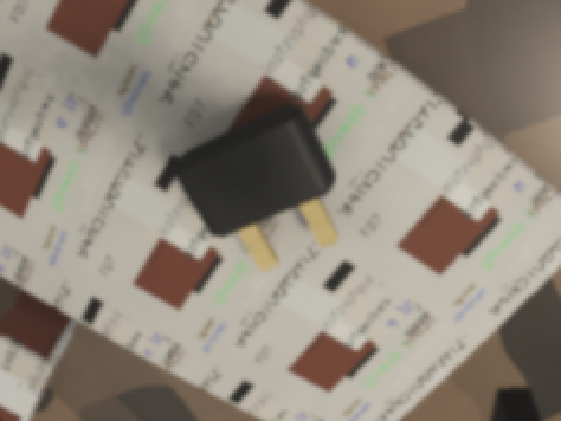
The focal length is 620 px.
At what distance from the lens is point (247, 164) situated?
181 mm

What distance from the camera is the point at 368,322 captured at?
0.221 meters

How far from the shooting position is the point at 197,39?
182 mm

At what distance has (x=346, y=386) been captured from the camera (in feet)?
0.773

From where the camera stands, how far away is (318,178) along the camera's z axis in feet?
0.596

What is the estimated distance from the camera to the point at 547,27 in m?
0.179

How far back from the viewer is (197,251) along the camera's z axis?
21.5cm
